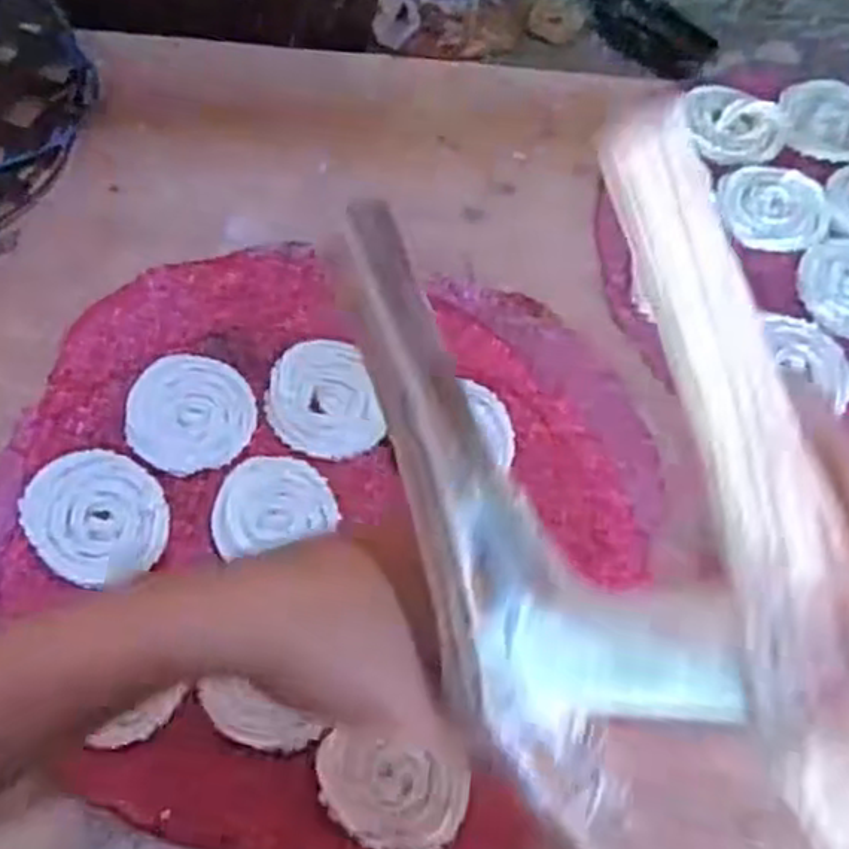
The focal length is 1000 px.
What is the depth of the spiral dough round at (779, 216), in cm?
72.8
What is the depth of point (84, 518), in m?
0.571
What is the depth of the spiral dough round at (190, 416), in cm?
61.6
